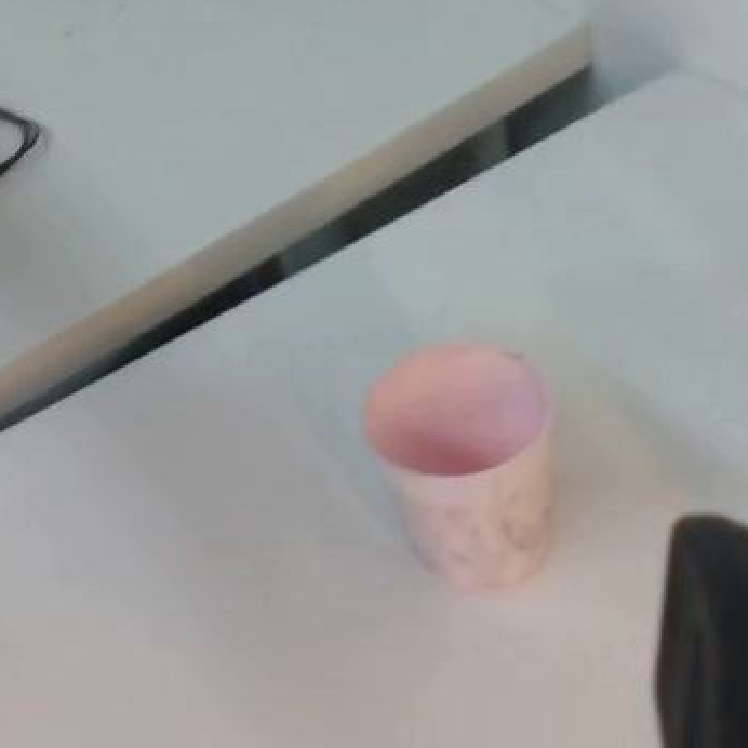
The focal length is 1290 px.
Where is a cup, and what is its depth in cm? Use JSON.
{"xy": [457, 418], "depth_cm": 54.6}
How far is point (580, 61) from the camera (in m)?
0.923
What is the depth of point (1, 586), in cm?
61.4
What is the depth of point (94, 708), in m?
0.551
